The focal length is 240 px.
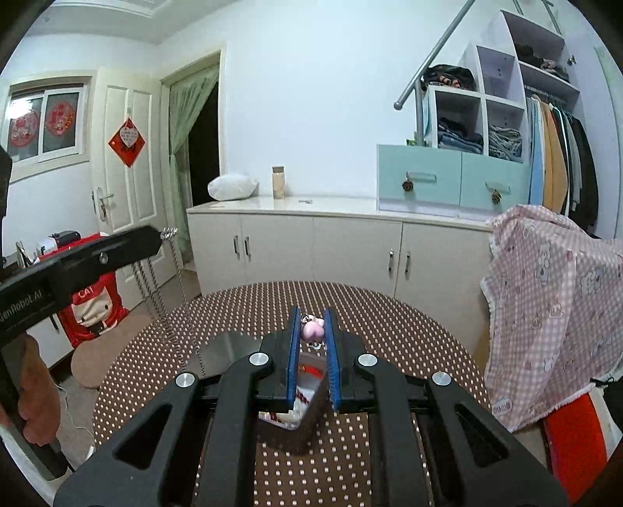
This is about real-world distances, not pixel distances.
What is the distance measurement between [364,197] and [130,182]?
181.0cm

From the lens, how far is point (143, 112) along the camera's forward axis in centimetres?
144.5

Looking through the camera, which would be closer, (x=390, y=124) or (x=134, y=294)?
(x=390, y=124)

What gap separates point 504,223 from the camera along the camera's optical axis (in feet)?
2.401

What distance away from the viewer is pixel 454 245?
85.3 cm

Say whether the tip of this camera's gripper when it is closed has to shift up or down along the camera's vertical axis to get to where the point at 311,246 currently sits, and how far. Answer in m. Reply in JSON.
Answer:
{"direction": "up", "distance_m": 0.072}

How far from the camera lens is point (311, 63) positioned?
116.9cm

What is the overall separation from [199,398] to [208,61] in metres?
2.313

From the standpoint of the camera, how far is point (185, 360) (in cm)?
30.4

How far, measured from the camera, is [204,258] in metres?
1.316

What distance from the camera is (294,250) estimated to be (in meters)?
1.102

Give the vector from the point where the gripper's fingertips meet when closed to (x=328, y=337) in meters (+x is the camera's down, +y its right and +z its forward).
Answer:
(-0.001, 0.006, -0.030)

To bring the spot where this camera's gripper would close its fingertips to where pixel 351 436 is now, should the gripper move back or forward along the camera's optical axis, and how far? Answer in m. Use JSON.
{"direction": "forward", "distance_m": 0.072}

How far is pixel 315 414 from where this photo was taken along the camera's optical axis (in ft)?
0.677

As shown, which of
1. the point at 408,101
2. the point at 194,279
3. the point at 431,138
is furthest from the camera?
the point at 194,279

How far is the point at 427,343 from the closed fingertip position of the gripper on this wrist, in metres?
0.292

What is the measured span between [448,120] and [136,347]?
1517 millimetres

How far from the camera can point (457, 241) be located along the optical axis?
843mm

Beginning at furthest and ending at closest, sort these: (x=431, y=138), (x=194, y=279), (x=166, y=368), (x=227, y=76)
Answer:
1. (x=194, y=279)
2. (x=227, y=76)
3. (x=431, y=138)
4. (x=166, y=368)

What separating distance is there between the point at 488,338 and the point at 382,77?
4.915 feet

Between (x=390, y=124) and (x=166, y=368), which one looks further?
(x=390, y=124)

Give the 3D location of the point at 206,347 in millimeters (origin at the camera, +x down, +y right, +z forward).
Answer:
(110, -123, 252)

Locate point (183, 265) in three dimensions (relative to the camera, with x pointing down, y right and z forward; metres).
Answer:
(0.113, -1.360, 2.310)

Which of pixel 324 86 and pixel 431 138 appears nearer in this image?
pixel 431 138

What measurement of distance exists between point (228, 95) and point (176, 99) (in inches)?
33.29

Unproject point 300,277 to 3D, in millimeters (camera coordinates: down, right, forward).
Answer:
(109, -50, 1137)

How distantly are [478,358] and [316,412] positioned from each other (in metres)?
1.117
